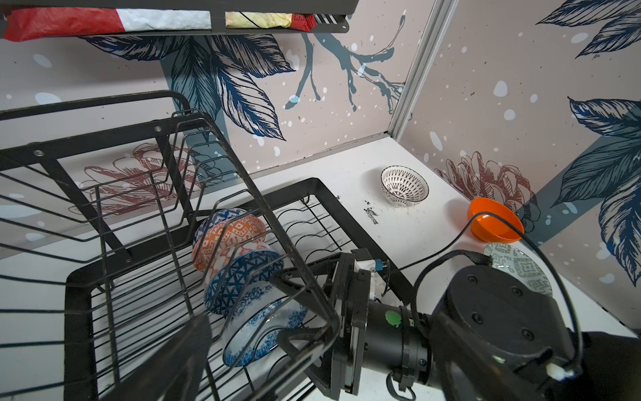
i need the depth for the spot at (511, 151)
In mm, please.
around 560 mm

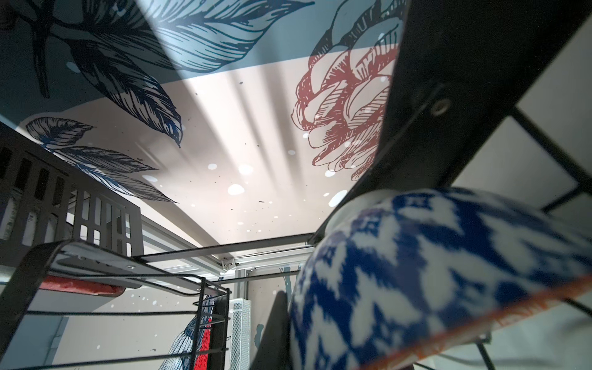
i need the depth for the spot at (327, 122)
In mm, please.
around 269 mm

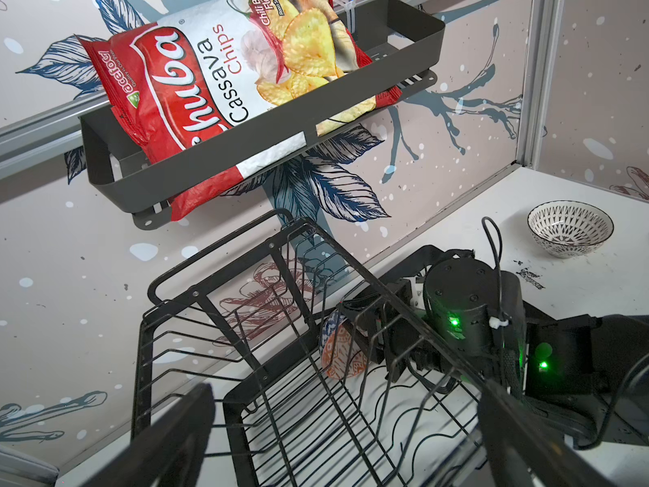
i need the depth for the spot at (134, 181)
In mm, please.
around 247 mm

